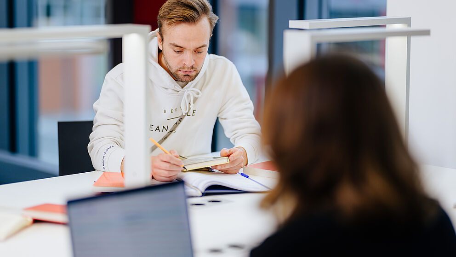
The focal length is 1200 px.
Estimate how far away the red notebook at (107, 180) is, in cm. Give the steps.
Opposite edges: (93, 183), (124, 184)
Physical size across the line of sight ≈ 6.7 cm
Apparent size = √((124 - 93)² + (184 - 183)²) = 31 px
Distance = focal length × physical size / apparent size = 1200 × 6.7 / 31 = 259.4 cm
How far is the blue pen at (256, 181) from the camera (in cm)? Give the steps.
Opposite edges: (239, 172), (270, 189)
Physical size across the line of sight ≈ 8.3 cm
Apparent size = √((270 - 239)² + (189 - 172)²) = 35 px
Distance = focal length × physical size / apparent size = 1200 × 8.3 / 35 = 284.6 cm
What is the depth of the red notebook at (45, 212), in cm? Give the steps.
Opposite edges: (23, 211), (67, 215)
Physical size across the line of sight ≈ 8.8 cm
Apparent size = √((67 - 23)² + (215 - 211)²) = 44 px
Distance = focal length × physical size / apparent size = 1200 × 8.8 / 44 = 240.0 cm
